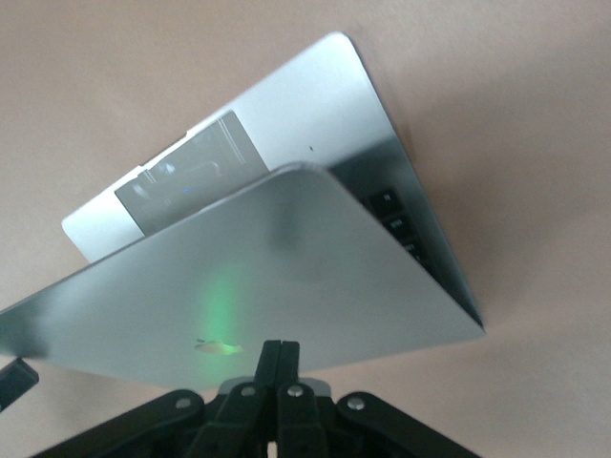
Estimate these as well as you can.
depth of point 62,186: 32.0 cm.
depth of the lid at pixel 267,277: 18.9 cm.
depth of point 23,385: 33.1 cm.
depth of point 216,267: 18.2 cm.
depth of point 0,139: 32.0 cm.
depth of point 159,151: 26.8 cm.
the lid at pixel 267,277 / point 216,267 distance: 2.6 cm.
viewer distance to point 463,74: 19.2 cm.
